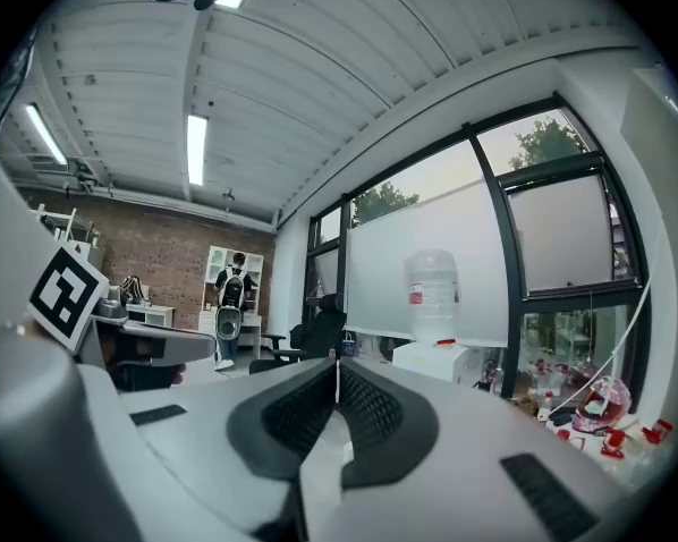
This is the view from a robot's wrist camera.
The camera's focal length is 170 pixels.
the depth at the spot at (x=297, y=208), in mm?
About 2877mm.

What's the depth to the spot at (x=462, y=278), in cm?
Approximately 110.5cm.

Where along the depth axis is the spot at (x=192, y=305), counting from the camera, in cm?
Maybe 254.8cm.

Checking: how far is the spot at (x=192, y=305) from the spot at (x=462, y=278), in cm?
Just about 392.4cm.

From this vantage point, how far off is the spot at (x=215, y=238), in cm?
Estimated at 294.9cm.

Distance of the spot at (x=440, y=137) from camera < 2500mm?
Yes.

